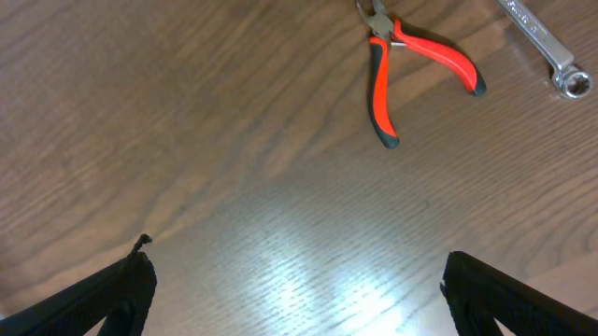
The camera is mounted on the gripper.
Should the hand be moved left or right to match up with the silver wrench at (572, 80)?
Right
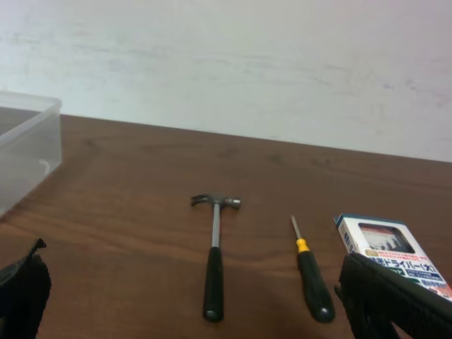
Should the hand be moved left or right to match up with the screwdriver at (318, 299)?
Right
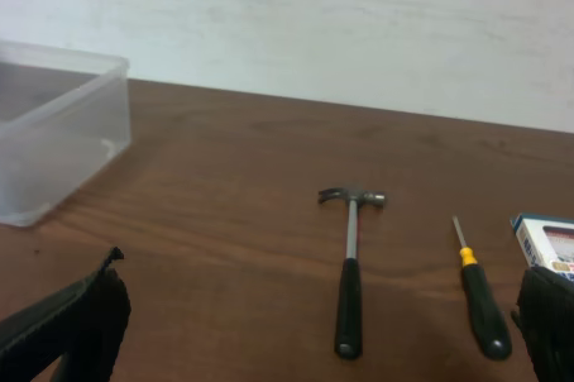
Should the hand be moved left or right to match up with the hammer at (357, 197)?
Right
